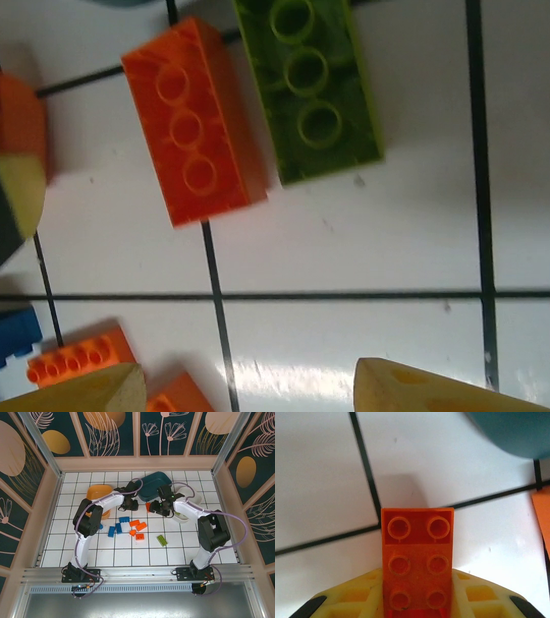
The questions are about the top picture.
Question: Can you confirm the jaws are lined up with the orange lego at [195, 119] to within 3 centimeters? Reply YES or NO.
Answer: NO

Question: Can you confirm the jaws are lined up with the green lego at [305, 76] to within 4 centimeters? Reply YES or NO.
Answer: NO

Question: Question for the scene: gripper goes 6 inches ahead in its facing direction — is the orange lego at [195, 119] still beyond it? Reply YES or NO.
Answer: NO

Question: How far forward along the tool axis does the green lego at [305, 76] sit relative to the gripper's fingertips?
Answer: Measured along the approach axis, the fingertips are short of the green lego at [305, 76] by 6.5 centimeters.

